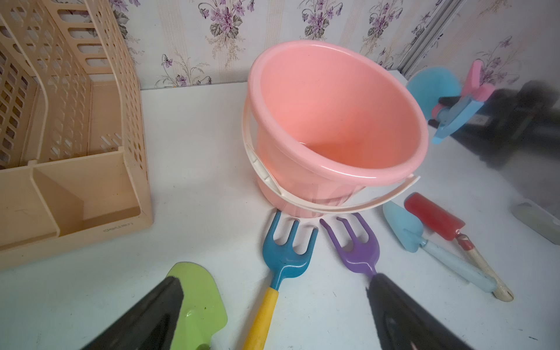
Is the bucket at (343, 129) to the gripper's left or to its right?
Right.
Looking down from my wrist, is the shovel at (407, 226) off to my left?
No.
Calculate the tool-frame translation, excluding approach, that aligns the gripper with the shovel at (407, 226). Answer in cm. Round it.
Right by 25 centimeters / down by 16 centimeters.
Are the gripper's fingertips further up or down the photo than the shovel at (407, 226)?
Down.
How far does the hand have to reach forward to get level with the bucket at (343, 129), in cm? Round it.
28 centimeters.
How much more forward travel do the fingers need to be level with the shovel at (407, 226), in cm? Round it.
22 centimeters.
